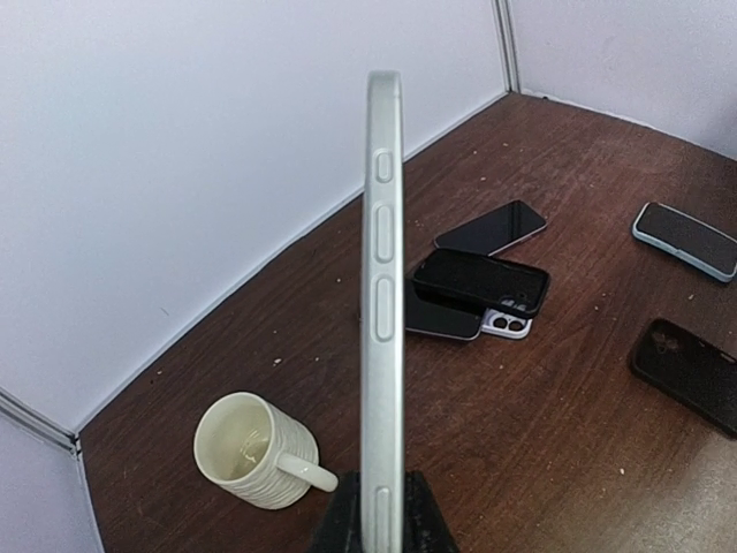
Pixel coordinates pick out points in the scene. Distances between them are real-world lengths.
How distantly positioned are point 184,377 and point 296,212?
31.7 cm

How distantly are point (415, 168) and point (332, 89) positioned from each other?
20.0 centimetres

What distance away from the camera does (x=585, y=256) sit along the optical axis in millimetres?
434

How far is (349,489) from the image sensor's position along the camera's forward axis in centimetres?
8.0

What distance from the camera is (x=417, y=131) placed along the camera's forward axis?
70.6cm

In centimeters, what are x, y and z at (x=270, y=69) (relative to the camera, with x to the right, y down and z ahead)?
(-15.9, -32.0, 49.1)

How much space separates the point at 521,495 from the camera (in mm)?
290

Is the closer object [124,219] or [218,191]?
[124,219]

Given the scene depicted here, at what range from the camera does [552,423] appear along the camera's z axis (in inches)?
12.73

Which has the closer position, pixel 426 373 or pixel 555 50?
pixel 426 373

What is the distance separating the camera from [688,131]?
546 mm

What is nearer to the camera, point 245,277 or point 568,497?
point 568,497

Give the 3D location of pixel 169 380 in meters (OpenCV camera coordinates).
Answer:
(-0.304, 0.134, 0.498)

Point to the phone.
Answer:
(382, 289)

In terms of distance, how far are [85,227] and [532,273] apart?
1.901 feet

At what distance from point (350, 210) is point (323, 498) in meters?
0.443

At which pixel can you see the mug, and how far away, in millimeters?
[260,484], 294 millimeters

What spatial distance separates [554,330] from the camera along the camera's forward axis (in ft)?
1.263

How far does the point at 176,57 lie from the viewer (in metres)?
0.403
